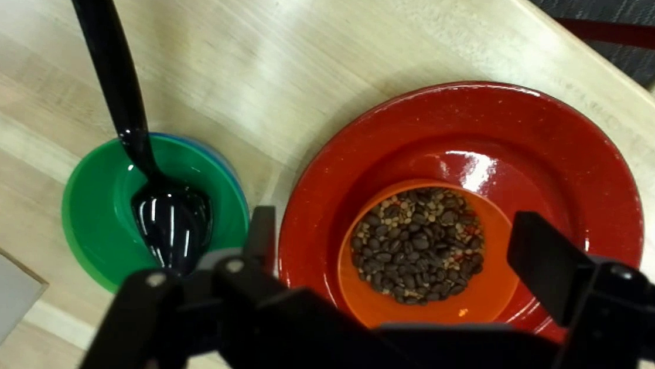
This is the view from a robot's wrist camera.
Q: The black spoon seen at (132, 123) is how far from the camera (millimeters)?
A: 237
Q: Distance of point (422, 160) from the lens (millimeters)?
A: 314
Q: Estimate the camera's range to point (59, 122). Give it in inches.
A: 12.2
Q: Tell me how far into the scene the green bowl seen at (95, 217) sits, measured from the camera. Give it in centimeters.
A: 29.3
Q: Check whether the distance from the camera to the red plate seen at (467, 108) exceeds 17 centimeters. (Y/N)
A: Y.
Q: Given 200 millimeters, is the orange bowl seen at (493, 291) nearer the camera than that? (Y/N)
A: N.
